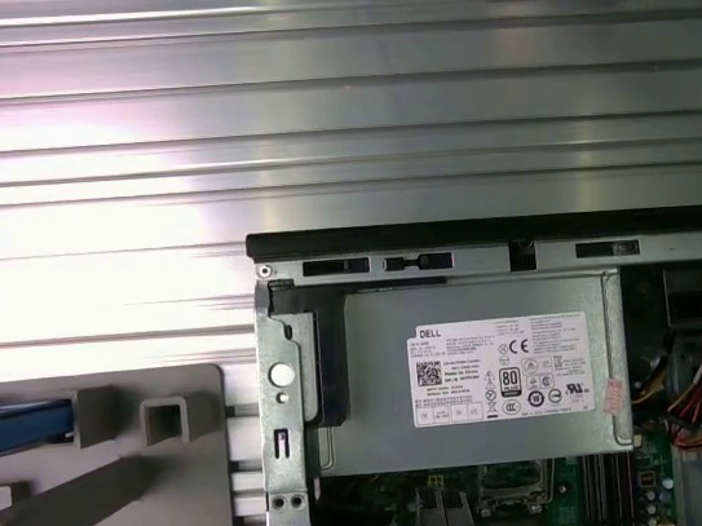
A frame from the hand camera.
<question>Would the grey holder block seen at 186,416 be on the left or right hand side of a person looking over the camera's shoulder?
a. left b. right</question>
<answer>a</answer>
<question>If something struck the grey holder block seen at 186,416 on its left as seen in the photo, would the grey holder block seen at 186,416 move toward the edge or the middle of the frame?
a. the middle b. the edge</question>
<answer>a</answer>
